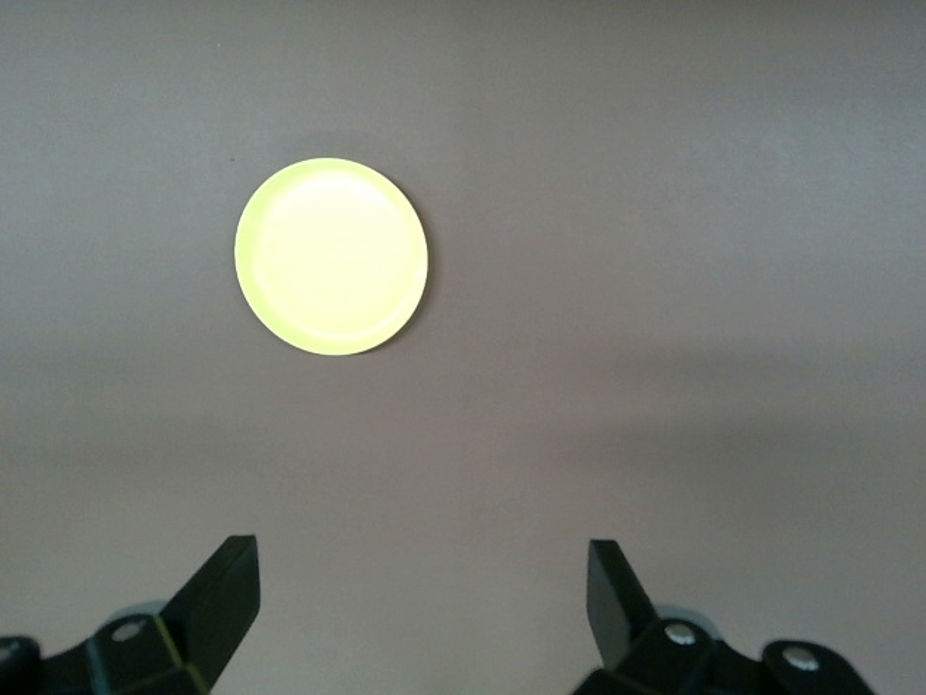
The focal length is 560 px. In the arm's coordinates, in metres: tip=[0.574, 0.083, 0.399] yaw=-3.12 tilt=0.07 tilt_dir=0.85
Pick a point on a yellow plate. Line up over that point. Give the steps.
Yellow plate: at (329, 242)
Going straight down, the gripper lands at: (471, 343)
Gap right in the image ≈ -0.133 m
Gap up in the image ≈ 0.099 m
Image right, in the arm's axes = (cos(yaw), sin(yaw)) = (cos(-3.12), sin(-3.12)) = (-1.000, -0.022)
Image up, in the arm's axes = (-sin(yaw), cos(yaw)) = (0.022, -1.000)
Move = gap right · image right + gap up · image up = -0.133 · (-1.000, -0.022) + 0.099 · (0.022, -1.000) = (0.135, -0.096) m
Target = tip + move = (0.574, 0.083) + (0.135, -0.096) = (0.709, -0.013) m
Length of the move = √(0.135² + (-0.096)²) = 0.166 m
Lined up already (within 0.02 m)? 0.166 ≥ 0.02, so no
